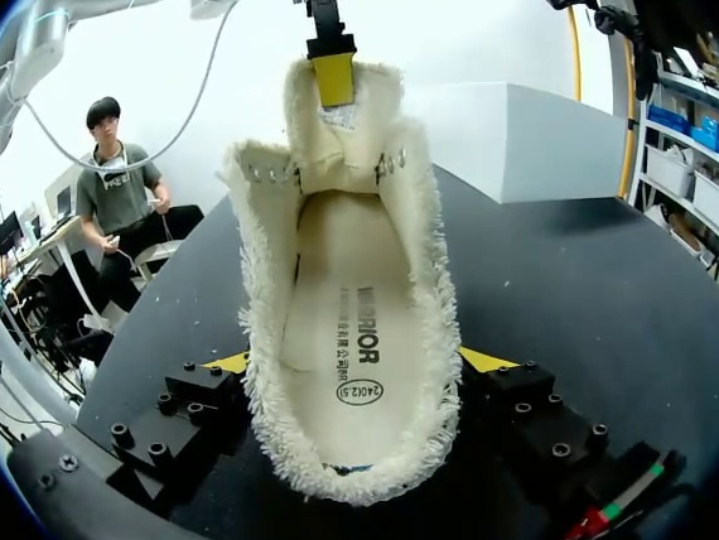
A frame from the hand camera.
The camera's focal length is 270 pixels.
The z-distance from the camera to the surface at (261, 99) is 1177 mm.
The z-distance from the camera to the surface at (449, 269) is 186 mm.
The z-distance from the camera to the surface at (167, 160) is 1281 mm.
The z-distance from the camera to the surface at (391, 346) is 108 mm.
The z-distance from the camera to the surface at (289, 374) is 98 mm.
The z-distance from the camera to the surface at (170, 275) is 216 mm.
